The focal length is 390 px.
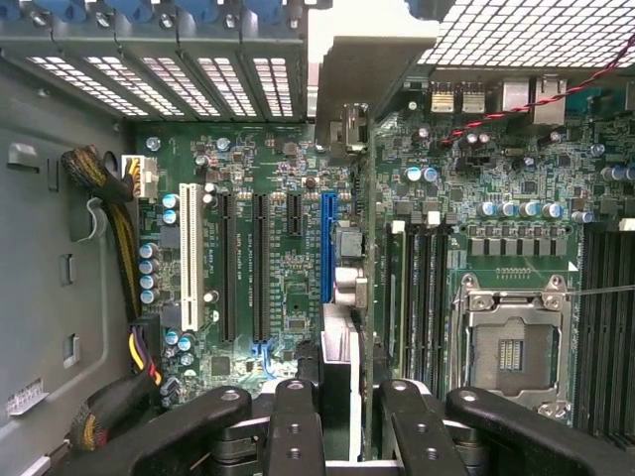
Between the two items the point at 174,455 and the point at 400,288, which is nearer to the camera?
the point at 174,455

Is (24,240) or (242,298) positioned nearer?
(24,240)

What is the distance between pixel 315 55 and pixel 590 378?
0.842ft

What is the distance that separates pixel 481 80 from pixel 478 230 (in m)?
0.086

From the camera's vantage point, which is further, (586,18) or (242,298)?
(242,298)

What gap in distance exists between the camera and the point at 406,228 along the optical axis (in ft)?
0.751

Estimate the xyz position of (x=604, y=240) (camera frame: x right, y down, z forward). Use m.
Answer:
(0.178, -0.002, 0.238)

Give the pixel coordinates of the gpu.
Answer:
[349,298]

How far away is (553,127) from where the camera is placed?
0.702ft

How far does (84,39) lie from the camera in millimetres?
125

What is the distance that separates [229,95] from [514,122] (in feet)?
0.528

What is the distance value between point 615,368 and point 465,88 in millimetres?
200

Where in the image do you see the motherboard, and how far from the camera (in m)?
(269,249), 0.237 m

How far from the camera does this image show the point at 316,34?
0.127m

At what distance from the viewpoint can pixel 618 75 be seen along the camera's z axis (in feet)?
0.674

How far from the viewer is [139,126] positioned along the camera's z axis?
230 millimetres

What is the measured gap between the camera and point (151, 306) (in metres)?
0.236

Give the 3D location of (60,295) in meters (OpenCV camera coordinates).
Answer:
(-0.115, 0.023, 0.174)

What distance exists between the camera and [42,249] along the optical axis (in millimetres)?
162
